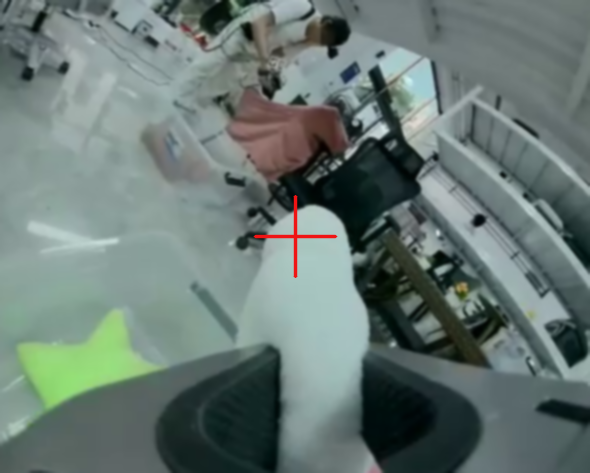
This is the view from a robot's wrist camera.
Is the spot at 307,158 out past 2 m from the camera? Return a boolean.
False
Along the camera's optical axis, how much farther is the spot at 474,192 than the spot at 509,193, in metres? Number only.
0.51
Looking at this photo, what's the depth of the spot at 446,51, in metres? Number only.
1.99
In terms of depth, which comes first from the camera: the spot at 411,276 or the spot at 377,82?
spot at 411,276
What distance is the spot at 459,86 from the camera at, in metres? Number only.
4.52
